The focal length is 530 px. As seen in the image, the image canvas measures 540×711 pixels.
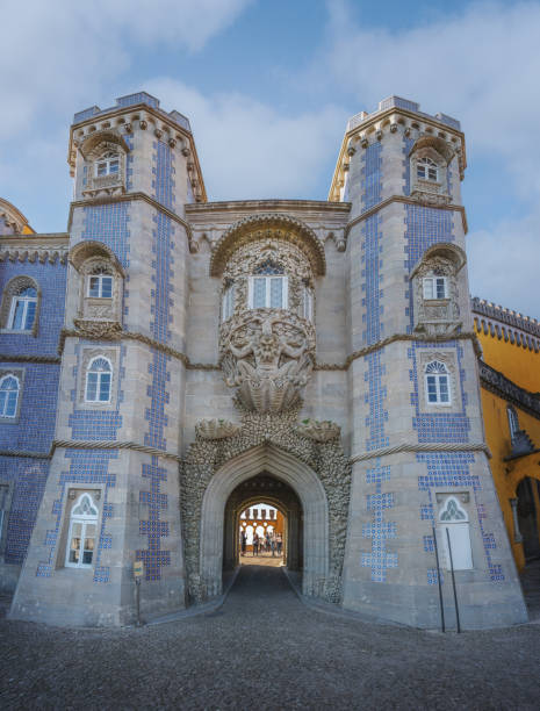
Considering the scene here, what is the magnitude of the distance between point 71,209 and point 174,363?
6.53m

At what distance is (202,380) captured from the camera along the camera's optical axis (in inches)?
692

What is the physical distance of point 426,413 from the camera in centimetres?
1504

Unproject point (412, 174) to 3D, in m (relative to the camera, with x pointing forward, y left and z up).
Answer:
(17.55, -4.76, 6.01)

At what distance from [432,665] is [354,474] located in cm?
666

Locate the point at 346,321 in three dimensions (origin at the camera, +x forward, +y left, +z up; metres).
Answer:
(18.30, -2.66, 1.19)

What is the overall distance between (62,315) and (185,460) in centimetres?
741

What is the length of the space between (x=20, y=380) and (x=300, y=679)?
46.3ft

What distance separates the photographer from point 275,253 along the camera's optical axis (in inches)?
699

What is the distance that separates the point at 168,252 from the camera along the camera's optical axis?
17.6m

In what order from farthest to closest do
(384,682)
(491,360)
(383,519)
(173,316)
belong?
(491,360) → (173,316) → (383,519) → (384,682)

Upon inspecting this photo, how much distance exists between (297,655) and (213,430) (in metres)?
7.64

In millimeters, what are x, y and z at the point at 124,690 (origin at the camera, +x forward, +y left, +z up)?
(8359, 2303, -5315)

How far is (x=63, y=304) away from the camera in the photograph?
63.6 ft

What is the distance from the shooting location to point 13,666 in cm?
939

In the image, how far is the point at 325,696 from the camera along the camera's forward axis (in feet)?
26.9

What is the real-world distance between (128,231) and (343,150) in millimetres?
8693

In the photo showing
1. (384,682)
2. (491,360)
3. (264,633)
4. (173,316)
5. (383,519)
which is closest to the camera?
(384,682)

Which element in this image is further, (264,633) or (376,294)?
(376,294)

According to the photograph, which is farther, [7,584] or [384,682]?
[7,584]

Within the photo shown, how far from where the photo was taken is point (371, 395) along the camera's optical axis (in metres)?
16.1

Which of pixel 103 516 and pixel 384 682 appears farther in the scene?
pixel 103 516

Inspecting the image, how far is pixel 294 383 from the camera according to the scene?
16.7 m
